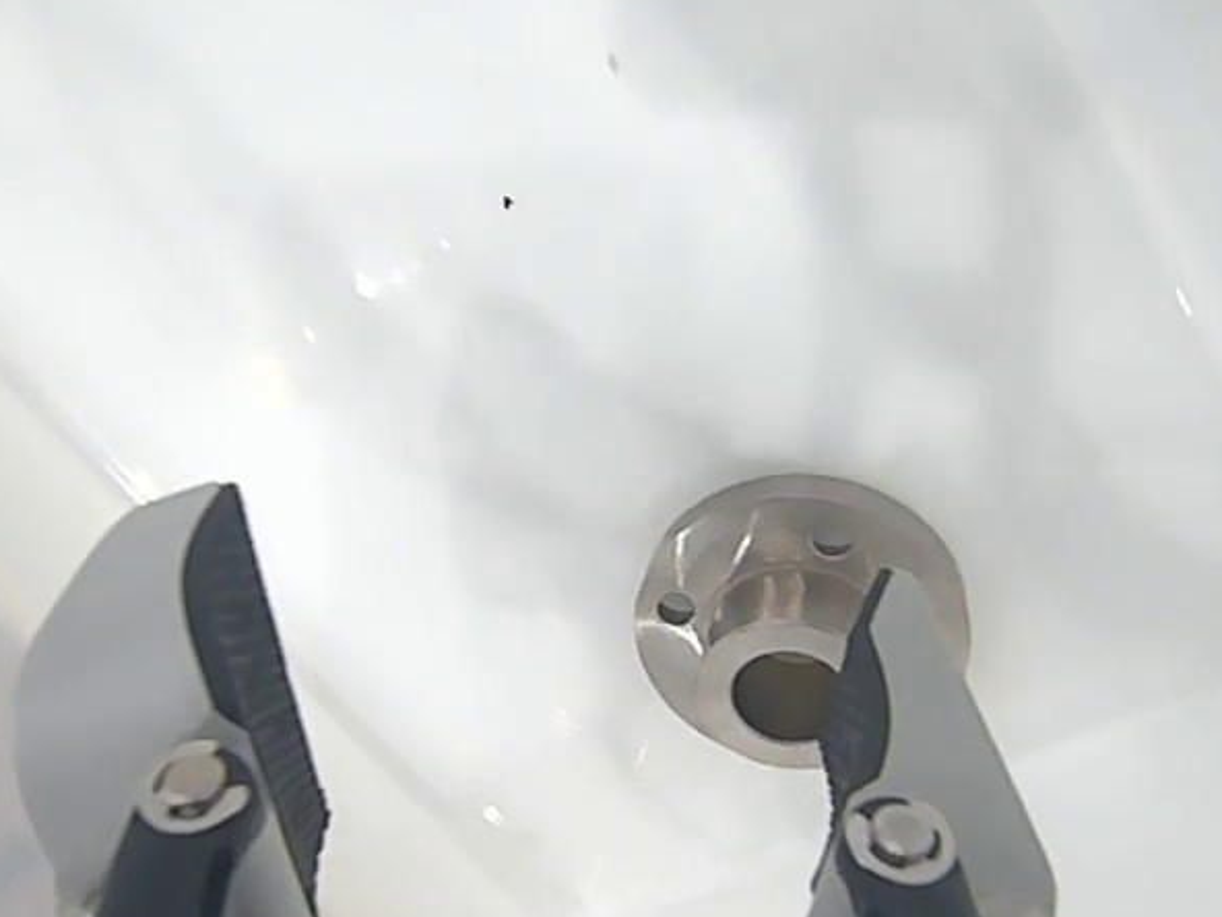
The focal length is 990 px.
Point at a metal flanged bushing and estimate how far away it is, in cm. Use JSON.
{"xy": [752, 593], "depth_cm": 15.4}
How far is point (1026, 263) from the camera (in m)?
0.134
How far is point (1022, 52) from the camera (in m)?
0.122
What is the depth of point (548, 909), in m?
0.233
